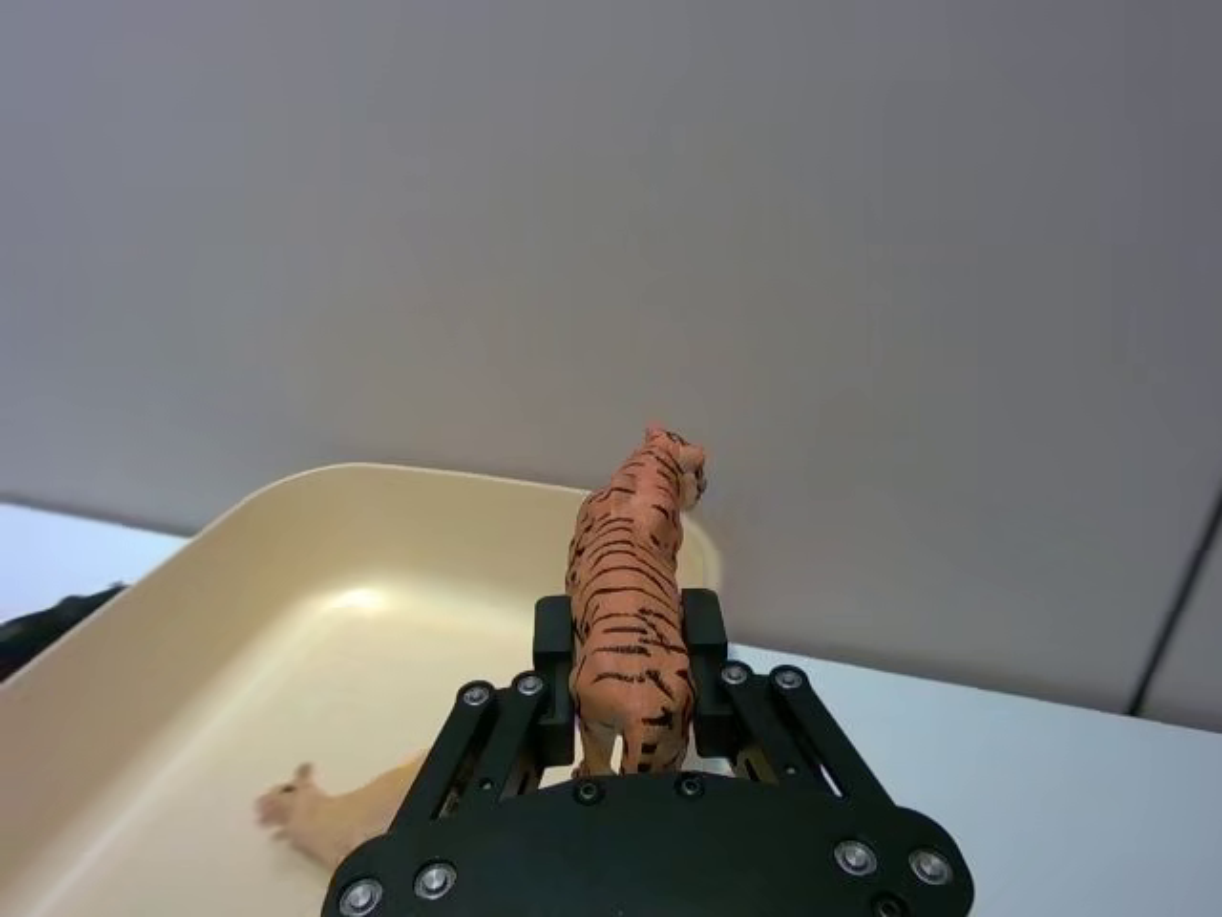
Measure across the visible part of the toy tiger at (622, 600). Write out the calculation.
True size ≈ 2.4 cm
Edges: (570, 597), (680, 604)
Apparent size = √((680 - 570)² + (604 - 597)²) = 110 px
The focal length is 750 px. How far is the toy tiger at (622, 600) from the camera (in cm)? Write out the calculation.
Distance from the camera = focal length × true size / apparent size = 750 × 2.4 / 110 = 16.4 cm
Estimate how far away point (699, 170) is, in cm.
27.6
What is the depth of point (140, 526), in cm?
51.0
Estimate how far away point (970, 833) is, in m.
0.297
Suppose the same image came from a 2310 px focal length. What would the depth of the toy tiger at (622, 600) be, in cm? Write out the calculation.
Distance from the camera = focal length × true size / apparent size = 2310 × 2.4 / 110 = 50.4 cm
